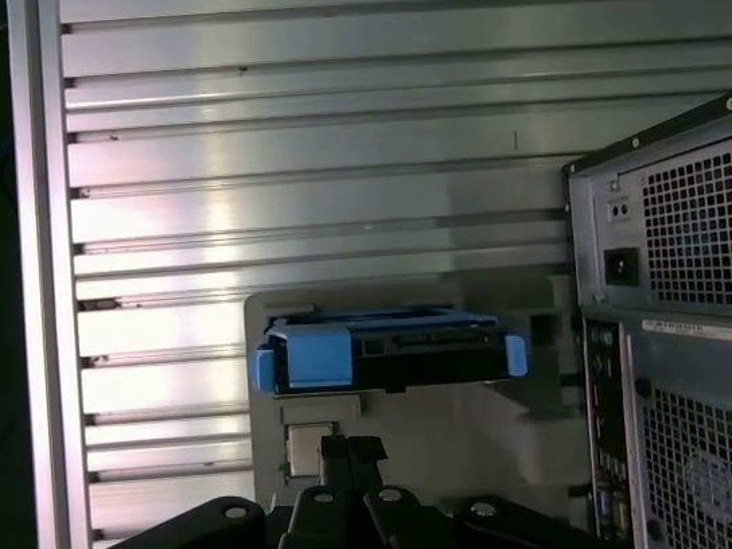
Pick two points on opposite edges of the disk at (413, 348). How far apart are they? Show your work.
Real size ≈ 11.0 cm
Endpoints: (254, 356), (527, 343)
Size in pixels = √((527 − 254)² + (356 − 343)²) = 273 px
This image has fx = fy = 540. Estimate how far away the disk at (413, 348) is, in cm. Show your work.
Depth = focal length × real size / size in pixels = 540 × 11.0 / 273 = 21.8 cm
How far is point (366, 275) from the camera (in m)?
0.380
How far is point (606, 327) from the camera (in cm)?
34.2
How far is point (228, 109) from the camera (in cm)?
38.5
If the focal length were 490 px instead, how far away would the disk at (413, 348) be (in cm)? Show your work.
Depth = focal length × real size / size in pixels = 490 × 11.0 / 273 = 19.7 cm
